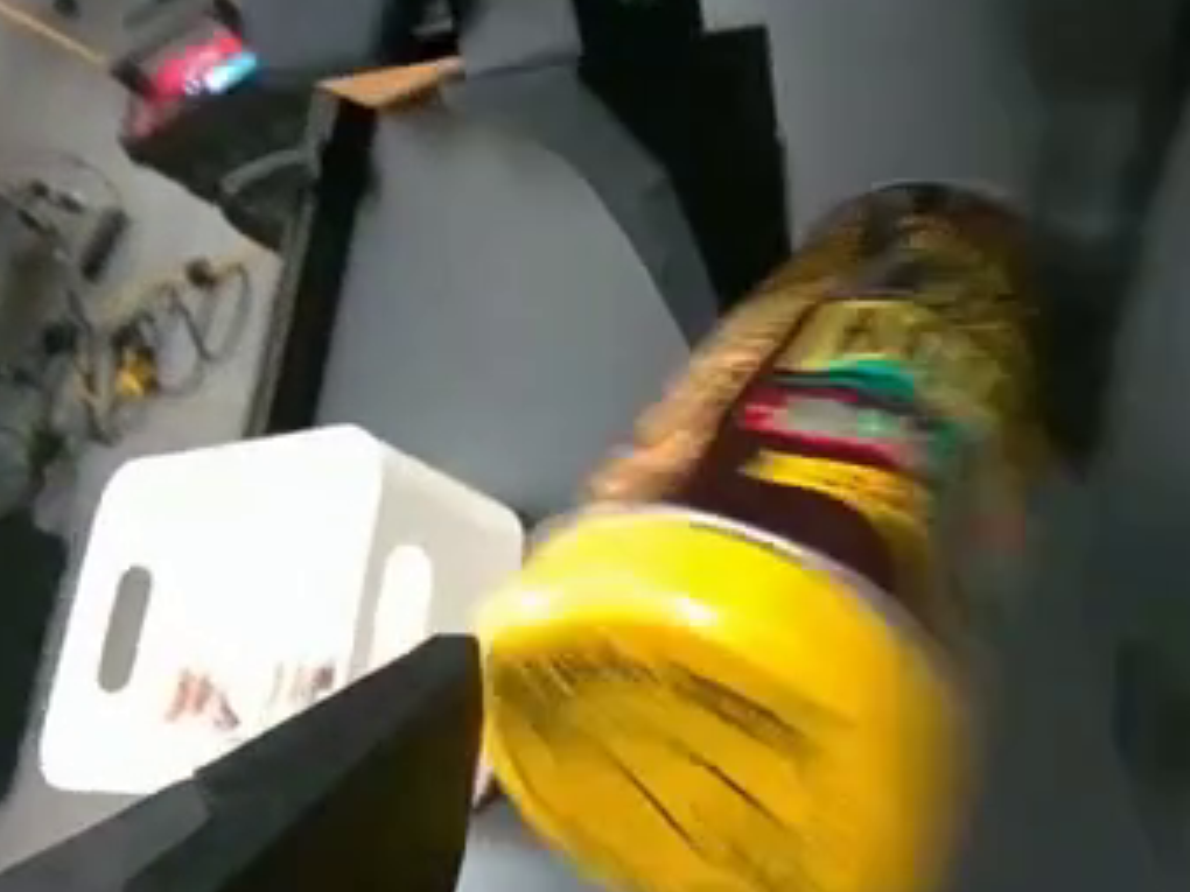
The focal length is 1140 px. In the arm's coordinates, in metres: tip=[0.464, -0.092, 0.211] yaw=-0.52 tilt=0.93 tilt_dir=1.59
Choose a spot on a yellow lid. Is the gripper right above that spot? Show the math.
Yellow lid: pixel (726, 722)
Spot straight below the gripper: (804, 680)
Error right in the picture ≈ -0.006 m
Error up in the picture ≈ -0.003 m
Picture right, in the arm's axes = (cos(yaw), sin(yaw)) = (cos(-0.52), sin(-0.52)) = (0.868, -0.497)
Picture up, in the arm's axes = (-sin(yaw), cos(yaw)) = (0.497, 0.868)
Move = error right * picture right + error up * picture up = -0.006 * (0.868, -0.497) + (-0.003) * (0.497, 0.868) = (-0.007, 0.000) m
New position = tip + move = (0.464, -0.092) + (-0.007, 0.000) = (0.457, -0.092) m
Length of the move = sqrt((-0.007)^2 + 0.000^2) = 0.007 m
Lined up (within 0.02 m)? 0.007 < 0.02, so yes
